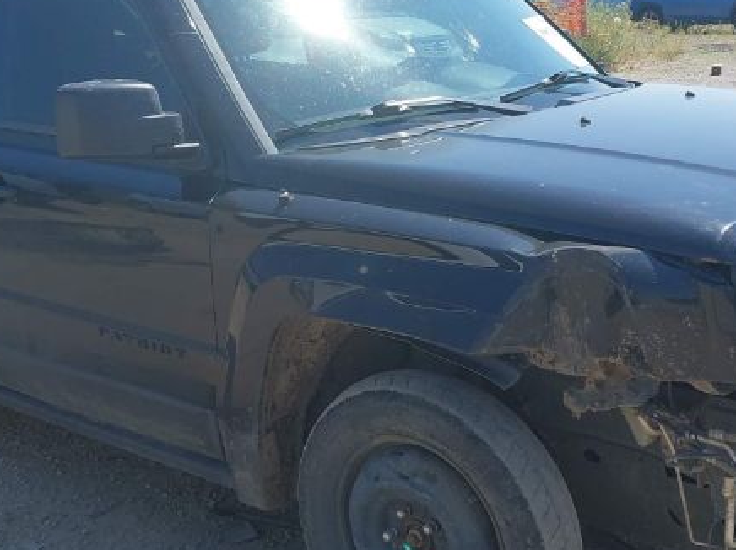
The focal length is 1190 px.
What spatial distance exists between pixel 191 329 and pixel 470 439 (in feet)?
3.31

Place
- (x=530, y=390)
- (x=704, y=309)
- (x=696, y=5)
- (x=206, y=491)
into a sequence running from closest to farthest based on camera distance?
1. (x=704, y=309)
2. (x=530, y=390)
3. (x=206, y=491)
4. (x=696, y=5)

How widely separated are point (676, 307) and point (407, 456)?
881 millimetres

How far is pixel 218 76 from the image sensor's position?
11.4ft

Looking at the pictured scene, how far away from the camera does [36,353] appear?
13.5 ft

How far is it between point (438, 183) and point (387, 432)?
67cm

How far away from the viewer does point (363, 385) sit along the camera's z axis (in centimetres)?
321

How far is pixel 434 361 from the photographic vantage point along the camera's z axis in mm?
3267

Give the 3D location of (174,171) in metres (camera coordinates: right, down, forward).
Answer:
(-0.58, -0.31, 3.53)

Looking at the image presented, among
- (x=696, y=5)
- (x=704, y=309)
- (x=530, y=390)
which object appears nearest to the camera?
(x=704, y=309)

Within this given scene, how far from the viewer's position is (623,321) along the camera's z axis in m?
2.63

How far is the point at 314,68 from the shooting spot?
366 cm

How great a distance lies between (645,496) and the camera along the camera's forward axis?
3.06 m

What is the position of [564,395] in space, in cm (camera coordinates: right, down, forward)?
(46, 28, 283)

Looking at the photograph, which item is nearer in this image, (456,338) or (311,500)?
(456,338)

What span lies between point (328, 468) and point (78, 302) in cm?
111

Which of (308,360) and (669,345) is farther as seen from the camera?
(308,360)

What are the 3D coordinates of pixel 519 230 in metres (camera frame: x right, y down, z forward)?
(0.36, -0.11, 2.88)

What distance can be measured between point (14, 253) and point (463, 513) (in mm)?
1875

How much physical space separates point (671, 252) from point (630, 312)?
6.7 inches

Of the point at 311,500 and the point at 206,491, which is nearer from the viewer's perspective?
the point at 311,500

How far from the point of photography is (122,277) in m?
3.70

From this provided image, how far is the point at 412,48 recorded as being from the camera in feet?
12.9
